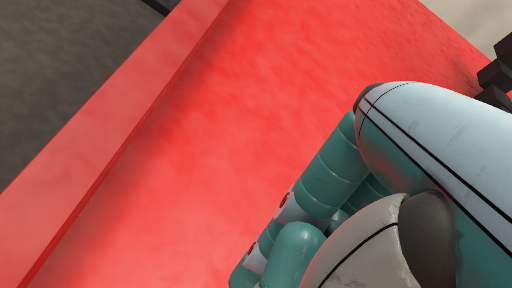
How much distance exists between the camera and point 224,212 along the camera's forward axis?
0.496 m

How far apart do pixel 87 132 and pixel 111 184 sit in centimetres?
9.1

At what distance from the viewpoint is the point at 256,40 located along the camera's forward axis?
73.5 centimetres

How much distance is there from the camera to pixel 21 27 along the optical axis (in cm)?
153.7

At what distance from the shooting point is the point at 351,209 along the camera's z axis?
0.180m

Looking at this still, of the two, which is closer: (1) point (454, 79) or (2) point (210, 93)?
(2) point (210, 93)

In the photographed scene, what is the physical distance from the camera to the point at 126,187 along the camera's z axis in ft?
1.461

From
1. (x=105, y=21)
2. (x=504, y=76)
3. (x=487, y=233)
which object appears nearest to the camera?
(x=487, y=233)

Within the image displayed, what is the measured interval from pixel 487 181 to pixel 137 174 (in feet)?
1.394

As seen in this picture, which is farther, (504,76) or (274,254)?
(504,76)

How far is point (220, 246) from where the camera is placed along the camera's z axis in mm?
467

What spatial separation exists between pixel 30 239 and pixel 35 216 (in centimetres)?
1.8

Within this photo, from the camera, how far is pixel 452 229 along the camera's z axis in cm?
7.9

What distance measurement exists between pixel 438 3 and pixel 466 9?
22.7 cm

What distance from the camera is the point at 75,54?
160.1 centimetres

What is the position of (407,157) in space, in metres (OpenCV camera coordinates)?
(0.036, 0.003, 0.099)

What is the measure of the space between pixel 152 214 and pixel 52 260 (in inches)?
4.23

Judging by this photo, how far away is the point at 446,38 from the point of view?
1324 mm

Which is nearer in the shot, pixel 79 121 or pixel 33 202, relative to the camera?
pixel 33 202

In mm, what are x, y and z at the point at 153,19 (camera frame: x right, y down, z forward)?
(-488, -593, 1957)

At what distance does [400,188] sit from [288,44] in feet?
2.344

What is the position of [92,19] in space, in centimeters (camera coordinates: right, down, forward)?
(-69.6, -53.0, 174.9)

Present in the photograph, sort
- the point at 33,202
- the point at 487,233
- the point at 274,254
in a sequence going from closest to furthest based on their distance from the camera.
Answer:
the point at 487,233 < the point at 274,254 < the point at 33,202
